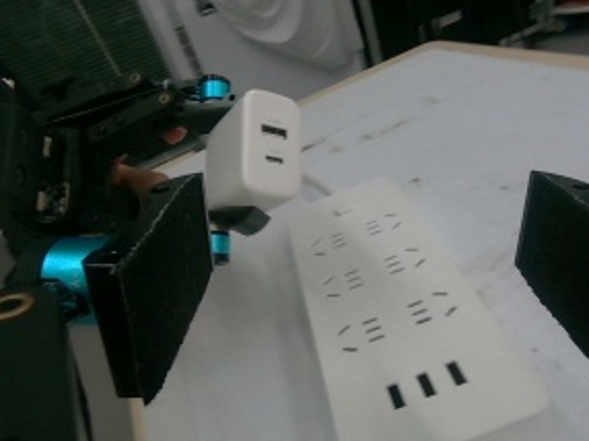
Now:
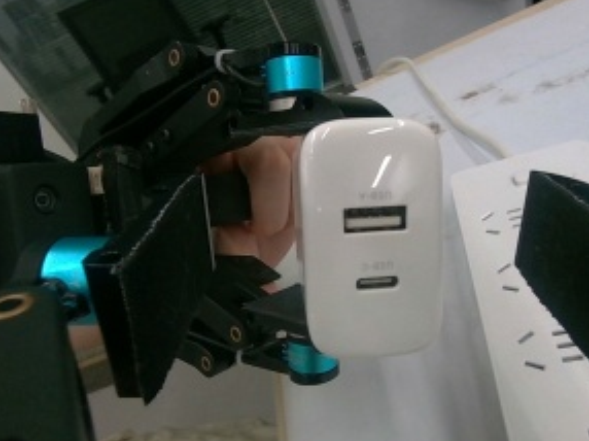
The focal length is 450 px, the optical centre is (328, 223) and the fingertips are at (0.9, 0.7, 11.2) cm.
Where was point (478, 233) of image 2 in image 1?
[308, 257]
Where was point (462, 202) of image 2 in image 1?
[296, 234]
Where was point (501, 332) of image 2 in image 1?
[325, 329]
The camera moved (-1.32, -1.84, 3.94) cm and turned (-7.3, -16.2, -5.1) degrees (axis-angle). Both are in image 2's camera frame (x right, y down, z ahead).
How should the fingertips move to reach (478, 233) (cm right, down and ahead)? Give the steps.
Match in image 1: (308, 257)
Lens distortion: small
With the camera's turn undone = (308, 257) rotated by (7.3, 16.2, 5.1) degrees = (437, 203)
Disparity in x = 437 - 478 = -41 px
Pixels from centre = 437 - 328 = 109 px
Depth = (focal length · move right - pixels from centre · move ahead) / disparity = (450 · (-1.32) - 109 · 3.94) / (-41) = (-594 - 429.46) / (-41) = -1023.46 / (-41) = 25.0 cm
Right of the camera = (x - centre x) · depth / focal length = (478 - 328) · 25.0 / 450 = 8.3 cm
Down from the camera = (y - centre y) · depth / focal length = (233 - 223) · 25.0 / 450 = 0.6 cm
Offset = (right, down, depth) - fingertips = (8.3, 0.6, 25.0) - (0.9, 0.7, 11.2) = (7.4, -0.1, 13.8) cm
Between the fingers? no
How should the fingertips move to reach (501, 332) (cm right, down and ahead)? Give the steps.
Match in image 1: (325, 329)
Lens distortion: small
With the camera's turn undone = (325, 329) rotated by (7.3, 16.2, 5.1) degrees = (447, 277)
Disparity in y = 277 - 332 = -55 px
Pixels from centre = 277 - 223 = 54 px
Depth = (focal length · move down - pixels from centre · move ahead) / disparity = (450 · (-1.84) - 54 · 3.94) / (-55) = (-828 - 212.76) / (-55) = -1040.76 / (-55) = 18.9 cm
Right of the camera = (x - centre x) · depth / focal length = (501 - 328) · 18.9 / 450 = 7.3 cm
Down from the camera = (y - centre y) · depth / focal length = (332 - 223) · 18.9 / 450 = 4.6 cm
Offset = (right, down, depth) - fingertips = (7.3, 4.6, 18.9) - (0.9, 0.7, 11.2) = (6.4, 3.9, 7.7) cm
Between the fingers? no
